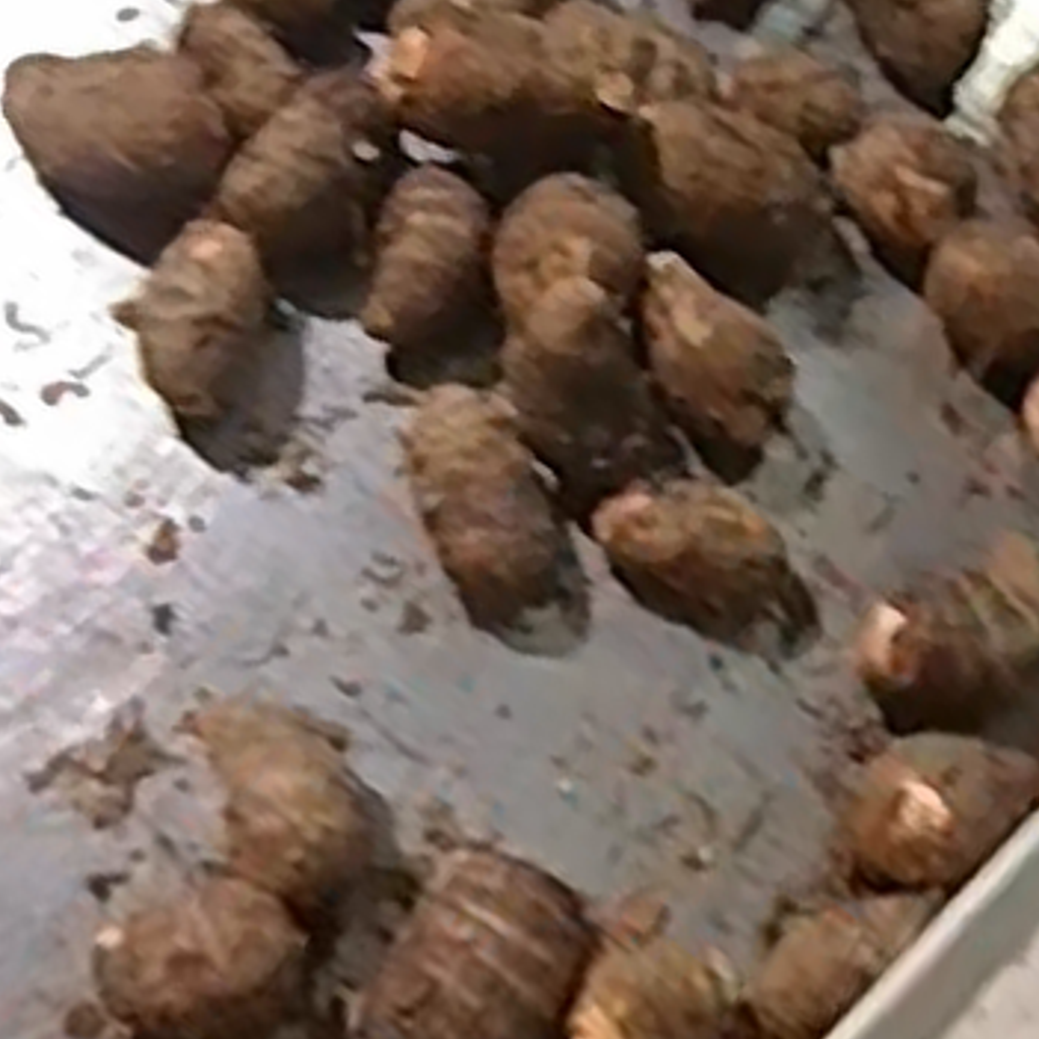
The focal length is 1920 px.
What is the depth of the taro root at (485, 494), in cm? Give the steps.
Opposite edges: (435, 388), (536, 621)
Actual size ≈ 7.9 cm
Size in pixels = √((536 - 435)² + (621 - 388)²) = 254 px
Distance from the camera = focal length · actual size / size in pixels = 1920 · 7.9 / 254 = 59.7 cm
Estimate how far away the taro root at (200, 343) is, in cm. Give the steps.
Opposite edges: (201, 218), (201, 443)
Actual size ≈ 7.3 cm
Size in pixels = 443 - 218 = 225 px
Distance from the camera = focal length · actual size / size in pixels = 1920 · 7.3 / 225 = 62.3 cm
